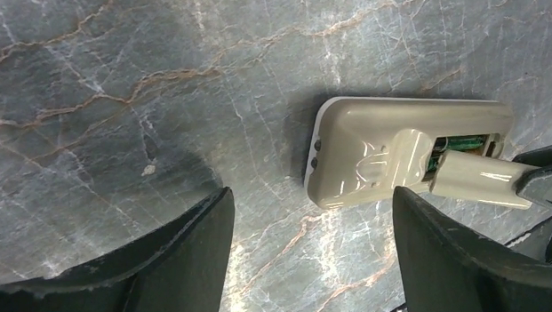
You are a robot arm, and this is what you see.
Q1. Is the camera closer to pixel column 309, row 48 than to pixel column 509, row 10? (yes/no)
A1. Yes

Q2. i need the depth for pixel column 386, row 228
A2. From where the picture was taken, pixel column 386, row 228 is about 8.8 inches away.

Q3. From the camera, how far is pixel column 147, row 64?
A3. Pixel column 147, row 64 lies at roughly 4.9 inches from the camera.

